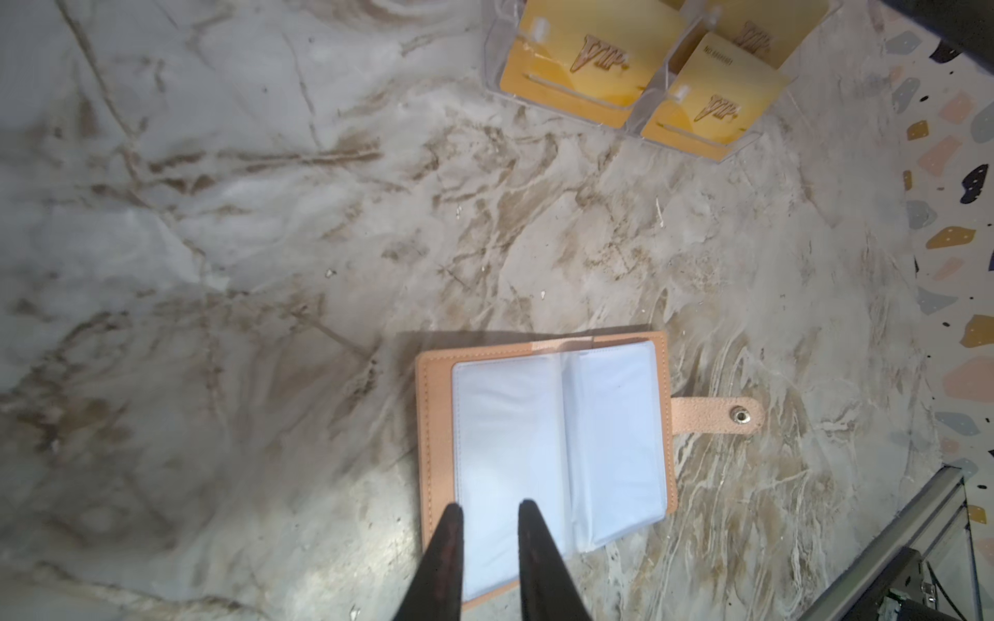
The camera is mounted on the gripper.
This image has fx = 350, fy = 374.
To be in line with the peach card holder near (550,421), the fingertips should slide 3.0 cm right.
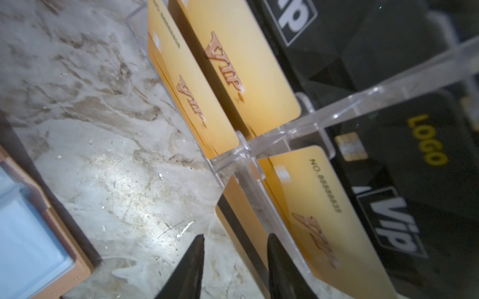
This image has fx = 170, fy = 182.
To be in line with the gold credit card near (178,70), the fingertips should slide 3.4 cm left.
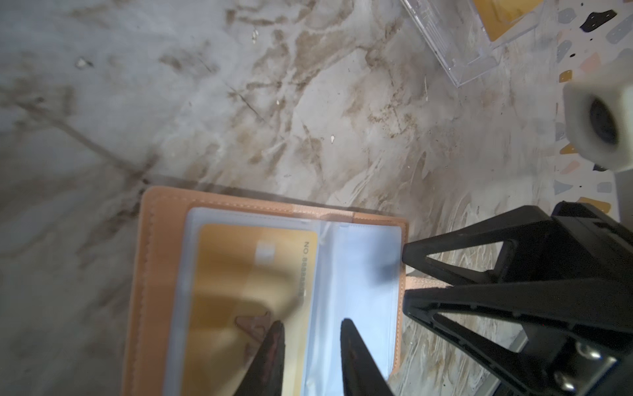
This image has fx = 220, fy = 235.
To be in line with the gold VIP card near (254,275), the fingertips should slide 2.6 cm left.
